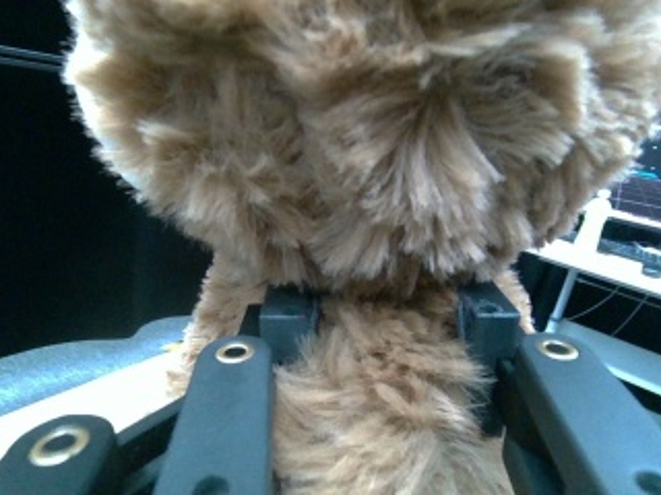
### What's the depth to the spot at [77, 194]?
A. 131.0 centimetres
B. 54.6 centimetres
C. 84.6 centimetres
A.

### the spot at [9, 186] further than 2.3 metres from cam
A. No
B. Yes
A.

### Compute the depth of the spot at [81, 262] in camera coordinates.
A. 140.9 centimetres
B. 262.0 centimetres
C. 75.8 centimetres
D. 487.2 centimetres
A.

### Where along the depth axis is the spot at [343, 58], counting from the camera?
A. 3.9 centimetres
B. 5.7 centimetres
B.

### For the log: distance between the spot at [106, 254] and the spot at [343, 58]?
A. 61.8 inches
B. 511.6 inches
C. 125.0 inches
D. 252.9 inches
A.

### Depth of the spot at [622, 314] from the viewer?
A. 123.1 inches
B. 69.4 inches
B.

